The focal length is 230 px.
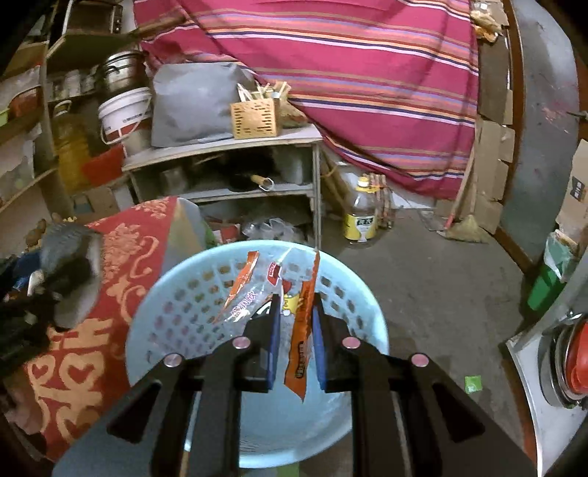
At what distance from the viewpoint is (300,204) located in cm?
107.4

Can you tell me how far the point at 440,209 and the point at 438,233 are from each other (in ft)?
0.73

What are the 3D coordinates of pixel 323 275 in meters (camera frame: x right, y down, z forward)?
(0.034, 0.041, 0.265)

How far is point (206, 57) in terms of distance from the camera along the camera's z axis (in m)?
0.71

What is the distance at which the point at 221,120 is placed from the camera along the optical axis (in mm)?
680

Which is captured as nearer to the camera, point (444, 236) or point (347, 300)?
point (347, 300)

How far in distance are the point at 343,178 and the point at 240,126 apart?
65.0 cm

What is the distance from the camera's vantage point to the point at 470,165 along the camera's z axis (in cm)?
97.8

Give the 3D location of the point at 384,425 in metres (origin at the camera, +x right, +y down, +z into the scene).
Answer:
(0.023, 0.047, 0.040)

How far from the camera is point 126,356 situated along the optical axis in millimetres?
142

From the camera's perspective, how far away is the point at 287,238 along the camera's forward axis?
37.39 inches

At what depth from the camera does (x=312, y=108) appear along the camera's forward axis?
87.9cm

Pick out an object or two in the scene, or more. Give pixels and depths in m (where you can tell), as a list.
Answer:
- round pale-blue perforated plastic basket [183, 293]: 0.247 m
- yellow label [362, 221]: 0.973 m
- white plastic bucket [124, 113]: 0.681 m
- small green scrap [473, 383]
- grey bag [194, 102]: 0.638 m
- small woven tan basket [255, 119]: 0.638 m

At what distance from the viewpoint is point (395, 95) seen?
823 mm

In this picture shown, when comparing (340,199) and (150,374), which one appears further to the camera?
(340,199)

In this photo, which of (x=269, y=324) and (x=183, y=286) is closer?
(x=269, y=324)

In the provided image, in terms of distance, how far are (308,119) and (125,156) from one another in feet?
2.87

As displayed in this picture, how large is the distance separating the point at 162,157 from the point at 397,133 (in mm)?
1037
